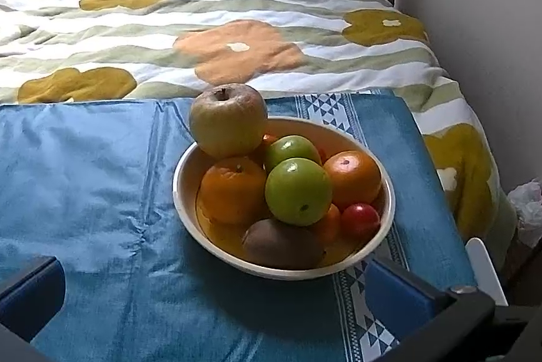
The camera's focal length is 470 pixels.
Which way across the photo must the blue cloth at (x=80, y=191) be dragged so that it reaches the kiwi at (x=284, y=245)? Choose right or left.
A: left
B: right
B
where is the blue cloth at (x=80, y=191) relative to the yellow-green apple at (x=229, y=119) in camera left/right, up/down, forward/back terms?
A: 14.8 centimeters right, 6.9 centimeters up, 4.9 centimeters forward
B: 14.8 centimeters left, 6.9 centimeters down, 4.9 centimeters forward
C: 14.8 centimeters left, 6.9 centimeters up, 4.9 centimeters forward
D: 14.8 centimeters right, 6.9 centimeters down, 4.9 centimeters forward
B
Is the kiwi at (x=284, y=245) too wide for gripper fingers that max out at 1.4 centimeters?
A: No
B: Yes
B
where is the yellow-green apple at (x=229, y=119) relative to the small red fruit at (x=360, y=220) in camera left/right, up/down, forward/back terms?
A: 11.2 centimeters right, 8.6 centimeters down, 2.9 centimeters forward
B: 11.2 centimeters right, 8.6 centimeters up, 2.9 centimeters forward
C: 11.2 centimeters left, 8.6 centimeters down, 2.9 centimeters forward
D: 11.2 centimeters left, 8.6 centimeters up, 2.9 centimeters forward
D
Is the yellow-green apple at (x=229, y=119) located up or down from the kiwi at (x=284, y=245), as seen in the picture?
A: down
B: up
B
